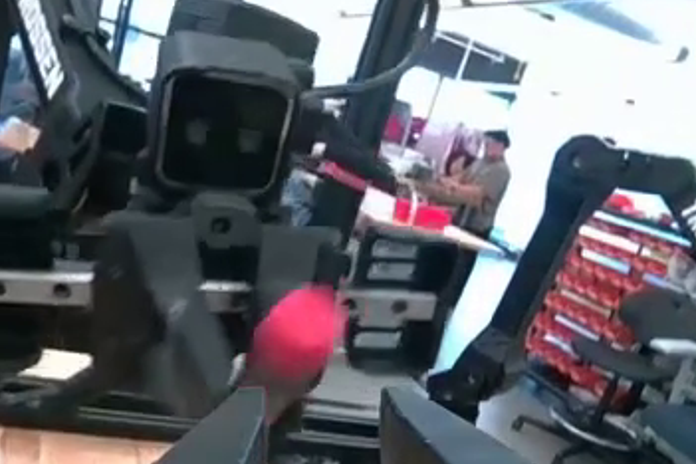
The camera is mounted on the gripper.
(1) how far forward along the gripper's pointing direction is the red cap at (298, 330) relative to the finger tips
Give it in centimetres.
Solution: 1.5 centimetres.
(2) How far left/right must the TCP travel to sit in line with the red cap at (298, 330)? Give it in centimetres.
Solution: 0.6 centimetres left.
